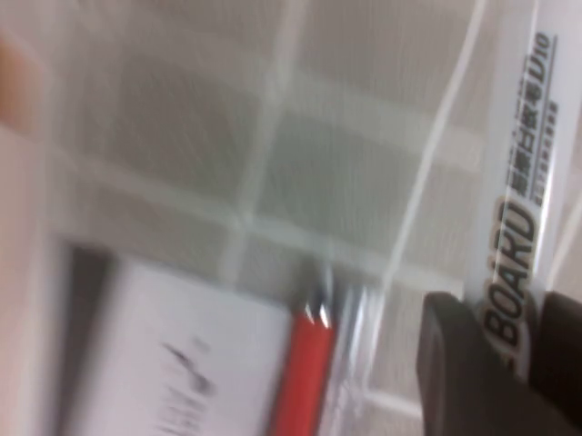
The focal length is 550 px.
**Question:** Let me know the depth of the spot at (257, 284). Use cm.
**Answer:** 18.5 centimetres.

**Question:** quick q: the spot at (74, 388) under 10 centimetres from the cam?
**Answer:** No.

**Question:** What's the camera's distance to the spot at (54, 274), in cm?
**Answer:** 18.3 centimetres.

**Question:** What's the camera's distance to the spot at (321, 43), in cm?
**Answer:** 17.2 centimetres.

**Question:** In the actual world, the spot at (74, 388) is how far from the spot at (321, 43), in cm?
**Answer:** 14.0 centimetres.

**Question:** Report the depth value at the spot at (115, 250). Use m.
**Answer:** 0.183 metres.

